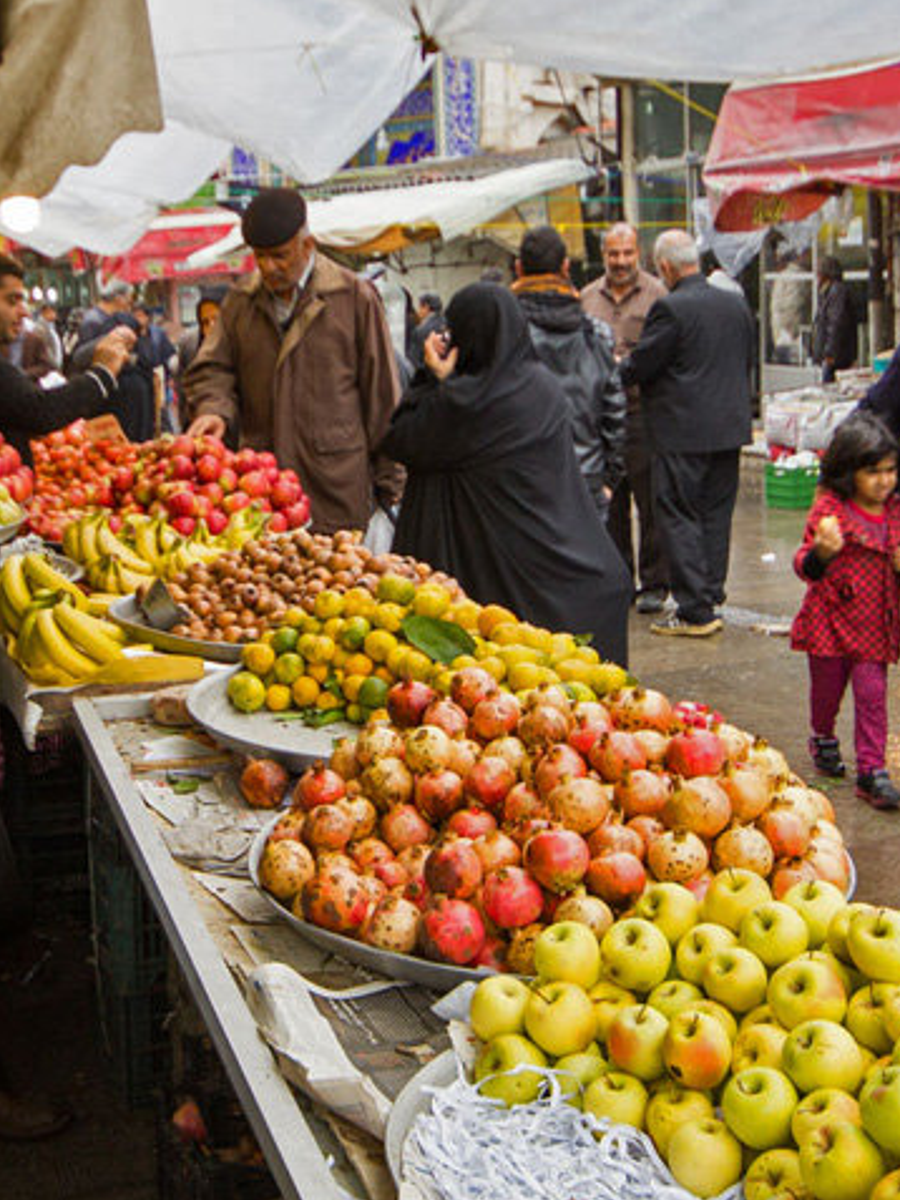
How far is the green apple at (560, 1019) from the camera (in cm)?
186.5
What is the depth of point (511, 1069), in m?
1.82
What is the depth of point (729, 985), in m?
1.86
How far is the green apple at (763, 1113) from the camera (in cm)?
164.2
